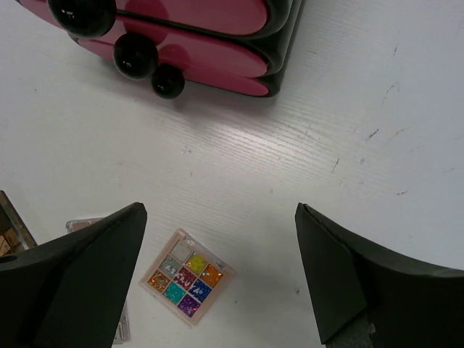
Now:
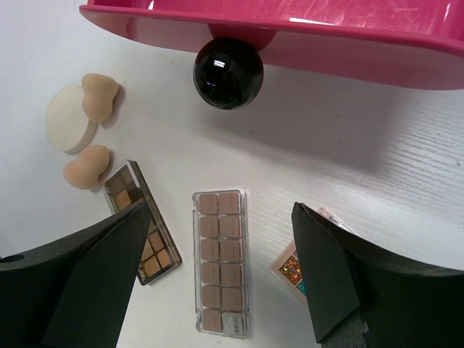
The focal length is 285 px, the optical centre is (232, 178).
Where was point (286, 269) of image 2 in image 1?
[153, 281]
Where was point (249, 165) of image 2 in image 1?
[118, 193]
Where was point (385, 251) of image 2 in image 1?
on the gripper
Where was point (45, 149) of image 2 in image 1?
out of view
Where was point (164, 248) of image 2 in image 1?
hidden
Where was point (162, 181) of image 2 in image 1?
[33, 209]
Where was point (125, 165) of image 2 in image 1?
out of view
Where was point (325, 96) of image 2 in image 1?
[179, 135]
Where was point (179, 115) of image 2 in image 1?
[47, 144]
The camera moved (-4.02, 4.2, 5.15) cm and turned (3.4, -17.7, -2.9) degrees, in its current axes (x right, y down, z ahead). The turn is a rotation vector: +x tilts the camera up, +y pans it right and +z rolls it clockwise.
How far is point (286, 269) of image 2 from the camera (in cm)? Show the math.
Match in image 1: (153, 281)
Lens distortion: small
Without the rotation = (153, 281) rotated by (-3.4, 17.7, 2.9) degrees = (237, 294)
Shift in x = 237 - 286 = -49 px
Pixels from centre = 237 - 232 = 5 px
Depth = (focal length * move right - pixels from centre * move ahead) / shift = (285 * (-4.02) - 5 * 5.15) / (-49) = (-1145.7 - 25.75) / (-49) = -1171.45 / (-49) = 23.9 cm
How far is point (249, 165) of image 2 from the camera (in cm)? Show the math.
Match in image 1: (118, 193)
Lens distortion: small
Without the rotation = (118, 193) rotated by (-3.4, 17.7, 2.9) degrees = (210, 205)
Shift in y = 205 - 165 = 40 px
Pixels from centre = 205 - 178 = 27 px
Depth = (focal length * move down - pixels from centre * move ahead) / shift = (285 * 4.2 - 27 * 5.15) / 40 = (1197 - 139.05) / 40 = 1057.95 / 40 = 26.4 cm
